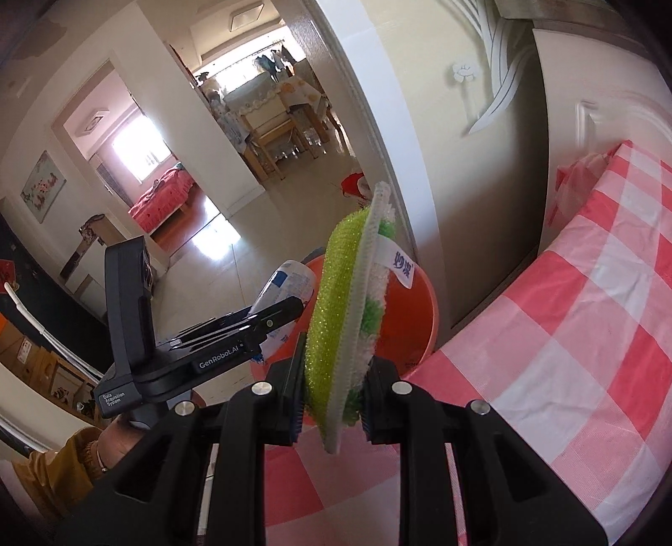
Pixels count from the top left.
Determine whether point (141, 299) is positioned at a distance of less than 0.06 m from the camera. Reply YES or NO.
NO.
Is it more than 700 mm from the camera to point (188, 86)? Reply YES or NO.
YES.
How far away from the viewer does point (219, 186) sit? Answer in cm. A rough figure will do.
Roughly 200 cm.
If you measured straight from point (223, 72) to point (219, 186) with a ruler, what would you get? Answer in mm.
Roughly 2685 mm.
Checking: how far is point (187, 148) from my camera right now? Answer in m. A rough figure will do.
Roughly 1.68 m.
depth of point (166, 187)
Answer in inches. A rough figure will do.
Roughly 118 in.
